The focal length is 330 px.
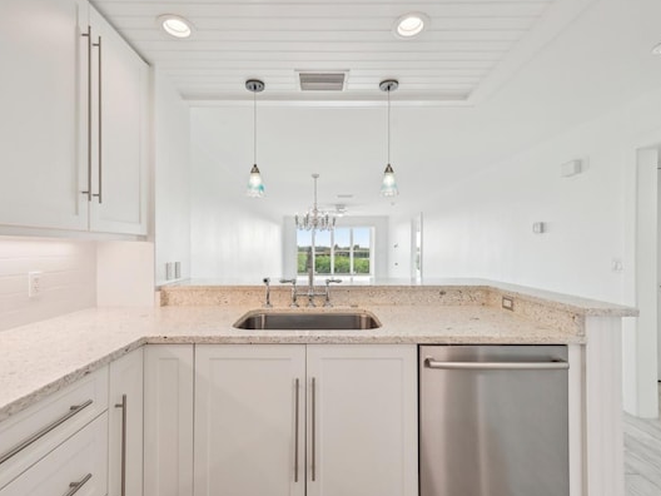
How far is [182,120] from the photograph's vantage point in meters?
2.27

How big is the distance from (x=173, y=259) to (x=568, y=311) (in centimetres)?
217

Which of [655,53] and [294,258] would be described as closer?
[655,53]

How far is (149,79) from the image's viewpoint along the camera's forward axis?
1884 millimetres

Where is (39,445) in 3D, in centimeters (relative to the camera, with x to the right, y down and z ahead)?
(-77, 52, 84)

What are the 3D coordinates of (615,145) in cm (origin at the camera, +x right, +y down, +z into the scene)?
(232, -84, 277)

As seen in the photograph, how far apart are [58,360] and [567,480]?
1.92m

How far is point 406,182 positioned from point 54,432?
5137 millimetres

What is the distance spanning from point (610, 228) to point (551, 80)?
1.41 metres

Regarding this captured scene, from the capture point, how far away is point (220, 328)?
1.43 metres

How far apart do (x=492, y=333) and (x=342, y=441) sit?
2.47 feet

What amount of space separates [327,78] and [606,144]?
249 centimetres

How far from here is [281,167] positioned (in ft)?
14.2

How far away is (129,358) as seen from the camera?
1.22m

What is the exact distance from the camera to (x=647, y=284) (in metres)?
2.61

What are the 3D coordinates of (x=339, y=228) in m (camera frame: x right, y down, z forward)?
(0.29, -0.65, 11.03)

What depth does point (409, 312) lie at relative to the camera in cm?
182

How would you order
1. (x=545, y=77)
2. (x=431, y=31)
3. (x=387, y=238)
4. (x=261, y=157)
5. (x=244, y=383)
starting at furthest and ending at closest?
(x=387, y=238) > (x=261, y=157) > (x=545, y=77) > (x=431, y=31) > (x=244, y=383)

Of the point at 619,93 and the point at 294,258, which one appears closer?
the point at 619,93

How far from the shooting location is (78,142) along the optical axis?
1.31 meters

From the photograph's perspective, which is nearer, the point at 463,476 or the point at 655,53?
the point at 463,476

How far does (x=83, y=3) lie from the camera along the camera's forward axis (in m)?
1.35

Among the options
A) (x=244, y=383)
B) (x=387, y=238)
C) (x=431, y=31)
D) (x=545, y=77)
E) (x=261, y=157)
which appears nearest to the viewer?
(x=244, y=383)
